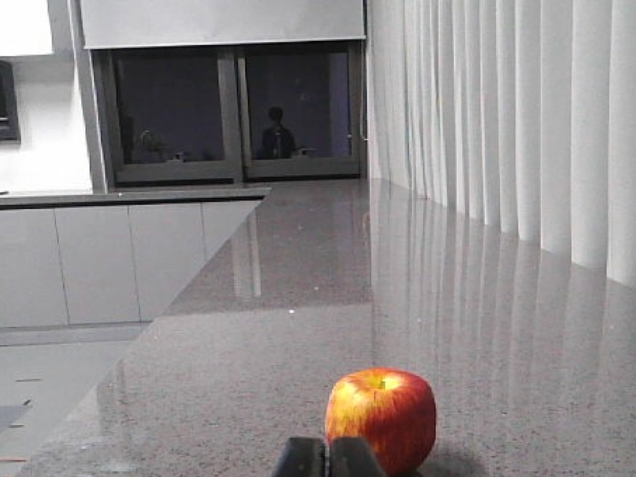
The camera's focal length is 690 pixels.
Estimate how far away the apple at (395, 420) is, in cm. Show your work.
Physical size ~ 7.2 cm
Opposite edges: (332, 387), (434, 441)
Size in the image = sqrt((434 - 332)**2 + (441 - 387)**2) = 115 px
Distance = focal length * physical size / size in the image = 690 * 7.2 / 115 = 43.2 cm
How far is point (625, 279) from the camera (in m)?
1.006
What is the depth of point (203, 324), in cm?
87.7
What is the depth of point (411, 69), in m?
2.747
